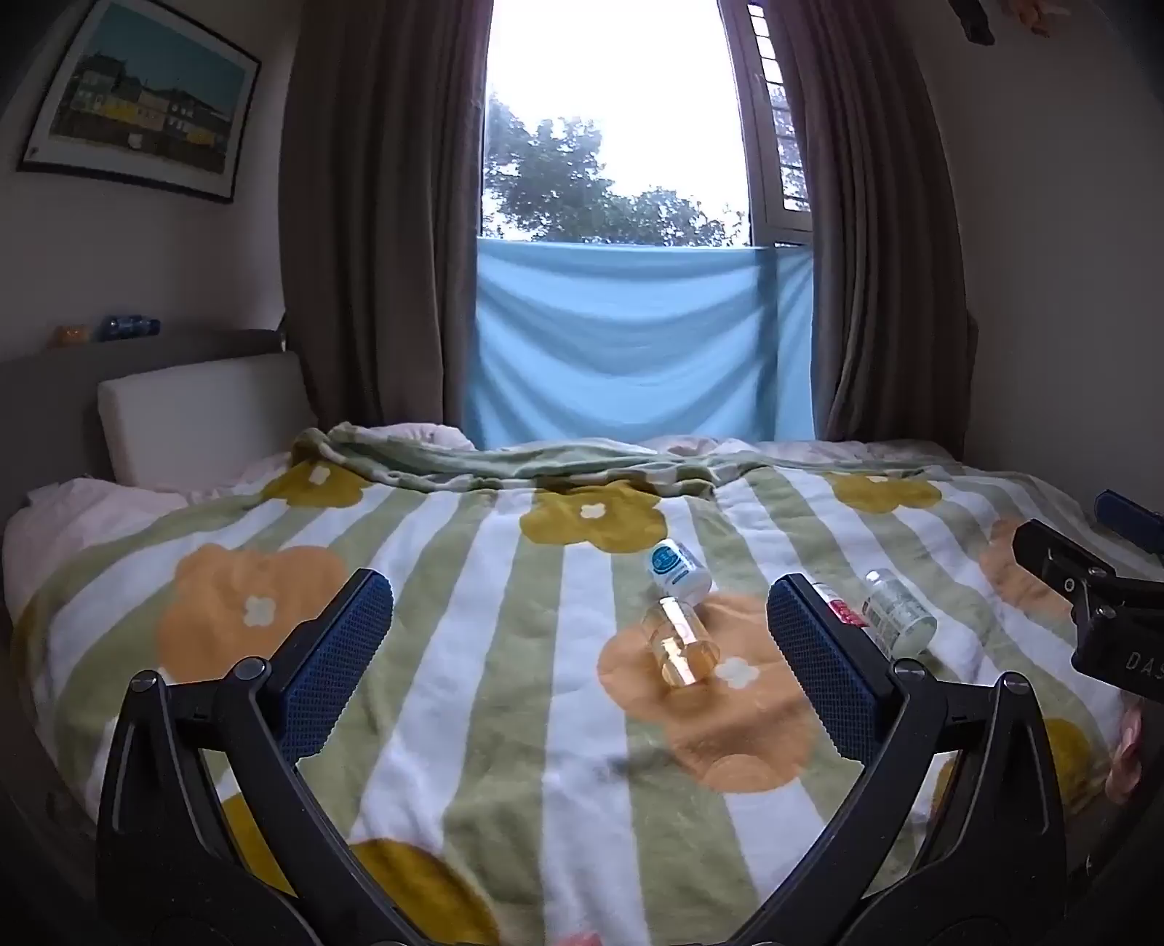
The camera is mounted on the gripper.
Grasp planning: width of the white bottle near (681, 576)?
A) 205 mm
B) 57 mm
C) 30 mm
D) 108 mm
B
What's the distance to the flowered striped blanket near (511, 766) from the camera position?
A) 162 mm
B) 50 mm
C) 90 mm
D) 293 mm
D
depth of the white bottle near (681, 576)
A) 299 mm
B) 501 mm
B
